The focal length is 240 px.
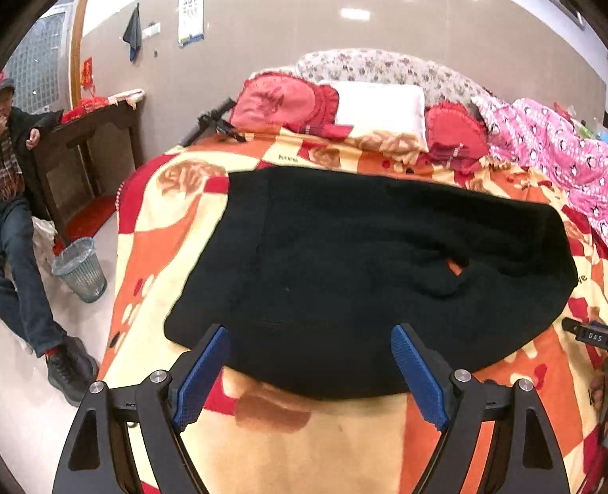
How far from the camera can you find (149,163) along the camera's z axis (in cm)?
54.8

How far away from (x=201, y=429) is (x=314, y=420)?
0.083 meters

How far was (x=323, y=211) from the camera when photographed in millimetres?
296

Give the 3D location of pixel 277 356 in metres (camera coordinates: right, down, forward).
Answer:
(-0.020, 0.078, 0.162)

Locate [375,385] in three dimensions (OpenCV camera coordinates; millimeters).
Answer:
(50, 99, 149)

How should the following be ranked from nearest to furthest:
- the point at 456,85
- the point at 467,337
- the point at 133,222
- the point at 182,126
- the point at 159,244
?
the point at 467,337
the point at 159,244
the point at 133,222
the point at 456,85
the point at 182,126

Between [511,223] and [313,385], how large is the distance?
11.21 inches

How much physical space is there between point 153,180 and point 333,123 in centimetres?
55.5

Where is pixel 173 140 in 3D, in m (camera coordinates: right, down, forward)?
(-0.845, -0.697, 1.323)

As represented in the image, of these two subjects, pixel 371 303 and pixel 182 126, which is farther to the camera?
pixel 182 126

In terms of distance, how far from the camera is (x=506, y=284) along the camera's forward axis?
222 millimetres

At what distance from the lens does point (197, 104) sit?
3.837 ft

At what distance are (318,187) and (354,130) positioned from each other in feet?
1.621

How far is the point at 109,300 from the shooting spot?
80.7 cm

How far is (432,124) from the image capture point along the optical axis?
69.6 centimetres

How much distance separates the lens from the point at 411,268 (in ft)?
0.779

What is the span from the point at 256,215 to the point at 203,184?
10.6 centimetres

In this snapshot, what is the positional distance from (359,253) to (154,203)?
0.422m

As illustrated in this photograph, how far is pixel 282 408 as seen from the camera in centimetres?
14.7

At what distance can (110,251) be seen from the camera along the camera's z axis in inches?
41.27

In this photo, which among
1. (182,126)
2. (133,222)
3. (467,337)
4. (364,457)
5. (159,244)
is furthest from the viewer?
(182,126)

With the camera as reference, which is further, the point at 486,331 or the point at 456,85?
the point at 456,85

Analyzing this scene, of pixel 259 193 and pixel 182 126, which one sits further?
pixel 182 126
